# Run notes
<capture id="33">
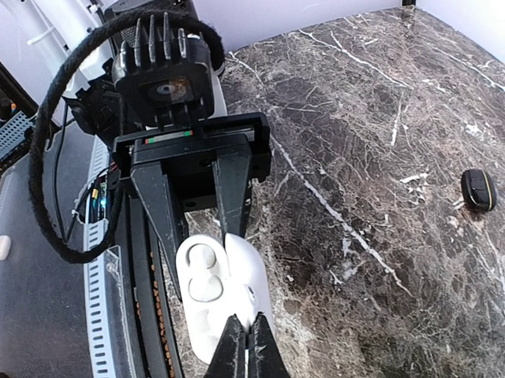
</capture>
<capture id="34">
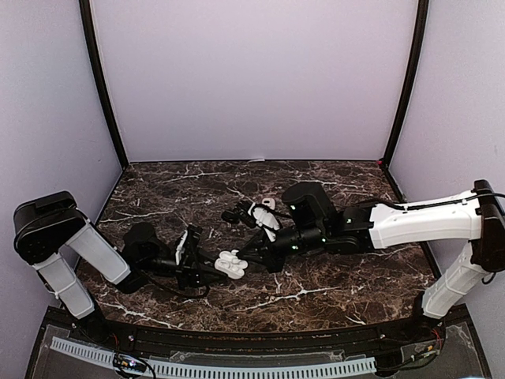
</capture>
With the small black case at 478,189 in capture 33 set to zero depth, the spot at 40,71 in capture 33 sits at 22.0 centimeters.
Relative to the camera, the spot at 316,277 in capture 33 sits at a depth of 25.3 centimeters.
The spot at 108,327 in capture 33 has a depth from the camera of 27.1 centimeters.
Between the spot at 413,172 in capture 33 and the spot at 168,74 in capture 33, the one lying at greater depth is the spot at 413,172 in capture 33.
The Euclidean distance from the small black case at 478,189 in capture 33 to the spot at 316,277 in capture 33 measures 20.9 centimeters.
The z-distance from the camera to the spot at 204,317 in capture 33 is 11.2 centimeters.
